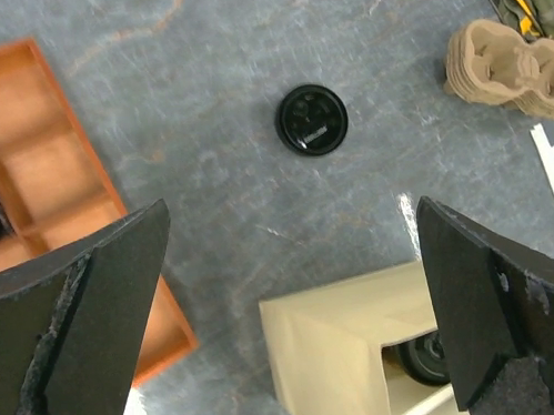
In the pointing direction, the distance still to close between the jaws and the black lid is thirty centimetres.
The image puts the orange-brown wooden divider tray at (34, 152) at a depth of forty-five centimetres.
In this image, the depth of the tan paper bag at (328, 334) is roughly thirty centimetres.
